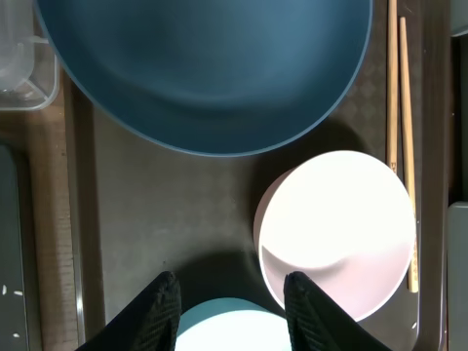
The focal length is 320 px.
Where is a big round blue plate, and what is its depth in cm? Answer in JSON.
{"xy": [219, 74], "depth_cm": 23.4}
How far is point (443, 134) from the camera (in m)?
0.28
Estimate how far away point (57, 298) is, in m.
0.21
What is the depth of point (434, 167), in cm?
28.4
